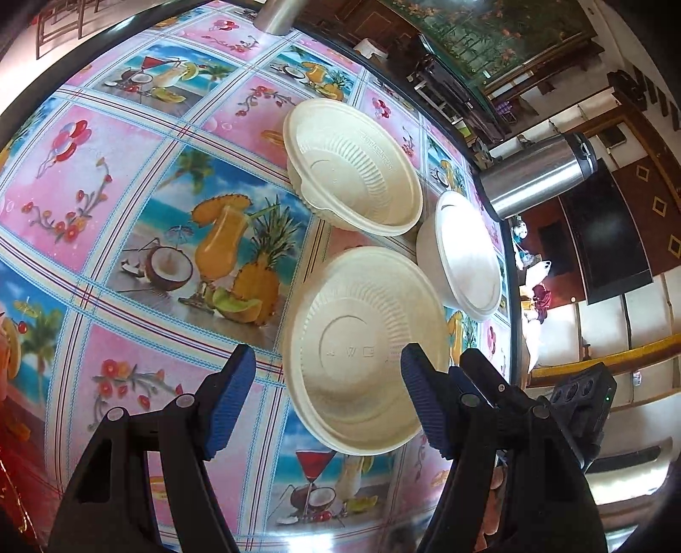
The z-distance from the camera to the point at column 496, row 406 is 13.4 cm.
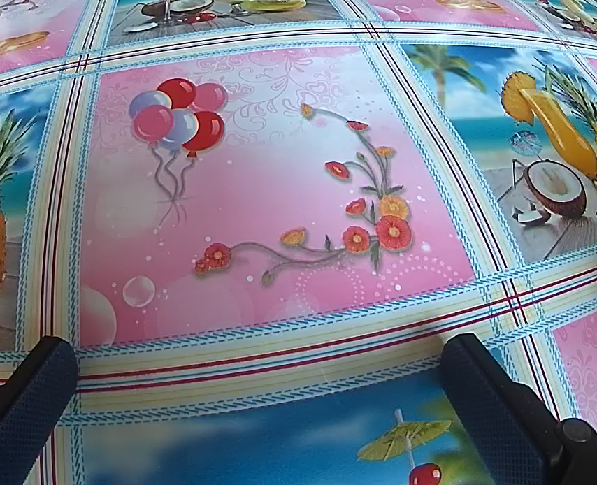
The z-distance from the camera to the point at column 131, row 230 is 13.1 cm.
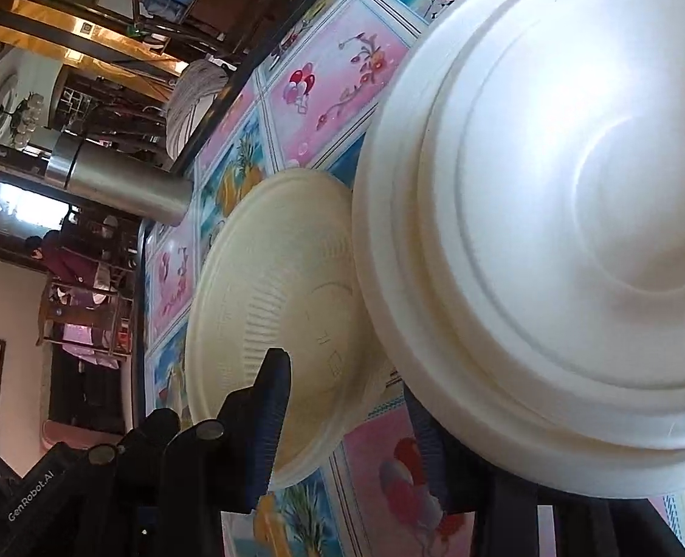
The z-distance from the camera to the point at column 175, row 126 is 129.0 cm.
